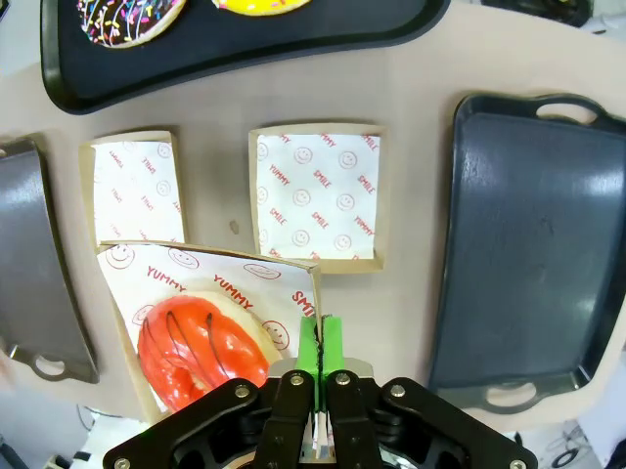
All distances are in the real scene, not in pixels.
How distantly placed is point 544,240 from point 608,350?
0.275 meters

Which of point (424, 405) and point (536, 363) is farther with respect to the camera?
point (536, 363)

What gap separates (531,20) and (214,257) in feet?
1.289

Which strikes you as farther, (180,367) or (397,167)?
(397,167)

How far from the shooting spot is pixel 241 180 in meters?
0.364

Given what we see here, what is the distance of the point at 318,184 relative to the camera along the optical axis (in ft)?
1.177

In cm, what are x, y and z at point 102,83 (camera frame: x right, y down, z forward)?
(-24.6, -18.5, 33.3)

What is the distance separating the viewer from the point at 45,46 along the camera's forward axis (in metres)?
0.312

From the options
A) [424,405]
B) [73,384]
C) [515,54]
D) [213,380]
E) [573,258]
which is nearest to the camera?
[424,405]

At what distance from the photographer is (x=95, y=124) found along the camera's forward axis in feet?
1.151

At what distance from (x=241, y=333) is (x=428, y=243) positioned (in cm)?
27.4

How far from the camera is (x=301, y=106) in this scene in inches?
13.13

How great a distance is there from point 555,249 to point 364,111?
0.276 metres

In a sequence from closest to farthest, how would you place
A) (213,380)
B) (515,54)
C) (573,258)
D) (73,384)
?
(213,380) < (515,54) < (573,258) < (73,384)

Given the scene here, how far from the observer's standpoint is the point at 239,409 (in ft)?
0.301

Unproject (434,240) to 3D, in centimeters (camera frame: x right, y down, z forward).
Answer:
(13.1, -0.2, 37.0)

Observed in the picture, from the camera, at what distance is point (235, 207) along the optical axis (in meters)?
0.375

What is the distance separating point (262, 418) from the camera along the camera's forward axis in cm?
9.6

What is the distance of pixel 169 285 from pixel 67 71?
370 mm

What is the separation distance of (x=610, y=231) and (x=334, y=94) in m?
0.384

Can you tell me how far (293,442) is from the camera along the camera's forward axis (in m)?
0.077

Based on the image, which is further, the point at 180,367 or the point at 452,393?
the point at 452,393

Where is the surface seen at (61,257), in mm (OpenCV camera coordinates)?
(-351, 21, 406)
